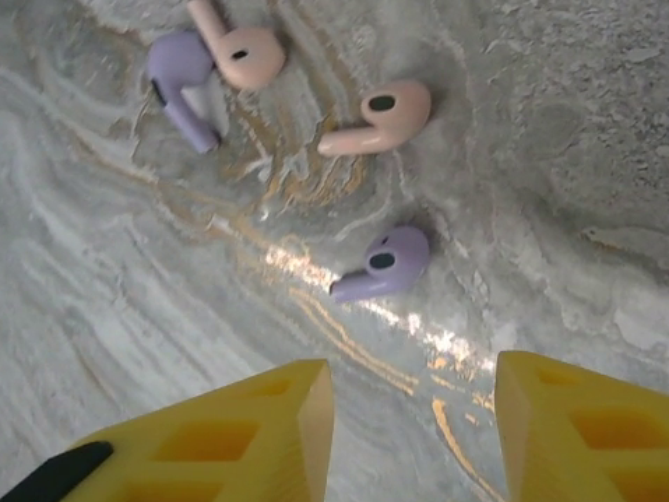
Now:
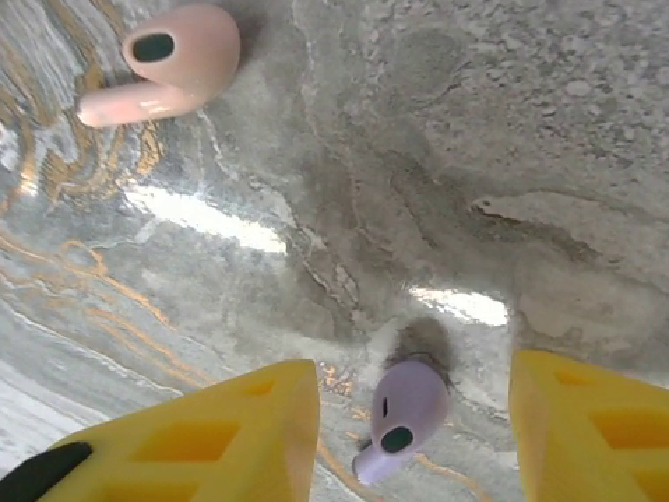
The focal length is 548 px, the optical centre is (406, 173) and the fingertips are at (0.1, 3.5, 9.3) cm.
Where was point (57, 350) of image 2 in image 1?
[264, 318]
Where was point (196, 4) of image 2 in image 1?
[405, 80]
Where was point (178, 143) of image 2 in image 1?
[375, 171]
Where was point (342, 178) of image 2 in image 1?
[487, 205]
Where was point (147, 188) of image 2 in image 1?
[349, 202]
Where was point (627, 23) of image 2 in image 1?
out of view
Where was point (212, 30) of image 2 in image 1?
[416, 95]
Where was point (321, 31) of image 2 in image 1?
[484, 102]
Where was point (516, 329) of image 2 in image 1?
[610, 338]
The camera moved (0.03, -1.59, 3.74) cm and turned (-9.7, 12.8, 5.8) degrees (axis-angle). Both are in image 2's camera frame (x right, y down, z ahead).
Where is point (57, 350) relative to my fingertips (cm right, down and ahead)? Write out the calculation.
In image 1: (264, 318)
Lens distortion: small
Without the rotation = (264, 318) rotated by (9.7, -12.8, -5.8) degrees = (142, 250)
Shift in y = 250 - 350 = -100 px
Pixels from centre = 250 - 173 = 77 px
Depth = (focal length * move down - pixels from centre * move ahead) / shift = (548 * (-1.59) - 77 * 3.74) / (-100) = (-871.32 - 287.98) / (-100) = -1159.3 / (-100) = 11.6 cm
Right of the camera = (x - centre x) * depth / focal length = (57 - 406) * 11.6 / 548 = -7.4 cm
Down from the camera = (y - centre y) * depth / focal length = (350 - 173) * 11.6 / 548 = 3.7 cm
Offset = (right, down, depth) - fingertips = (-7.4, 3.7, 11.6) - (0.1, 3.5, 9.3) = (-7.5, 0.2, 2.3) cm
Between the fingers? no
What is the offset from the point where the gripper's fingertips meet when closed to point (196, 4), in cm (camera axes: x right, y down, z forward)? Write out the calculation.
In image 1: (405, 80)
Lens distortion: small
Without the rotation = (405, 80) rotated by (9.7, -12.8, -5.8) degrees = (262, -17)
Shift in x = 262 - 196 = 66 px
Pixels from centre = 262 - 406 = -144 px
Depth = (focal length * move right - pixels from centre * move ahead) / shift = (548 * 0.03 - (-144) * 3.74) / 66 = (16.44 - (-538.56)) / 66 = 555 / 66 = 8.4 cm
Right of the camera = (x - centre x) * depth / focal length = (196 - 406) * 8.4 / 548 = -3.2 cm
Down from the camera = (y - centre y) * depth / focal length = (4 - 173) * 8.4 / 548 = -2.6 cm
Offset = (right, down, depth) - fingertips = (-3.2, -2.6, 8.4) - (0.1, 3.5, 9.3) = (-3.3, -6.1, -0.9) cm
Between the fingers? no
